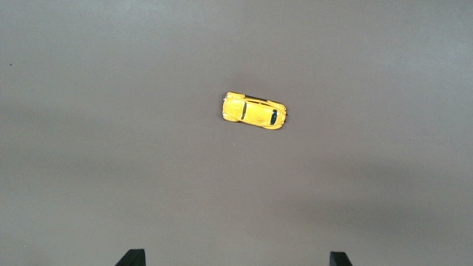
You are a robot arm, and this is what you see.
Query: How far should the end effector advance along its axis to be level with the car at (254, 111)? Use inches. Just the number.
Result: 13.9
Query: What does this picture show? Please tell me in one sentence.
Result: It shows a yellow toy car on a bare grey surface, viewed from above, with two dark gripper tips at the bottom edge.
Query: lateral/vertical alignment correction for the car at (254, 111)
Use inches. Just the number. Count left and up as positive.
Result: [-0.1, 2.9]
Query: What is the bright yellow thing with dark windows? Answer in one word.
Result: Car
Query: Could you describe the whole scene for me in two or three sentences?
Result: A small yellow toy car sits on a plain grey surface, seen from above. Two dark tips, probably the gripper's fingers, poke in at the bottom edge. Soft shadows fall across the otherwise empty surface.
